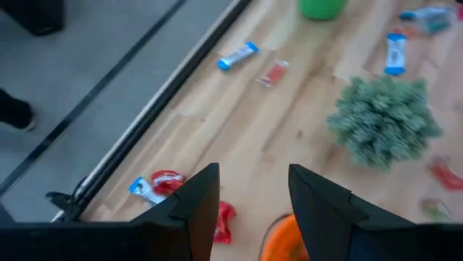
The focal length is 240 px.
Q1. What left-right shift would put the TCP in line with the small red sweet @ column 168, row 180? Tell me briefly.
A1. Approximately 13 cm left.

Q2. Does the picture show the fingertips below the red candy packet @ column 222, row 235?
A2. No.

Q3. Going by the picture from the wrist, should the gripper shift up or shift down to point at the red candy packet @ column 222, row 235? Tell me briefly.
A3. Down, in the image.

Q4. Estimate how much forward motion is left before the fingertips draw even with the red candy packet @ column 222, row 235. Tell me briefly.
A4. 21 cm.

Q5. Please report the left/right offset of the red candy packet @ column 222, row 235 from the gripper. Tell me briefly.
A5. Something like 3 cm left.

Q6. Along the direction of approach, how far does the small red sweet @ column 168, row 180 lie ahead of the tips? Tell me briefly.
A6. I'd say 27 cm.

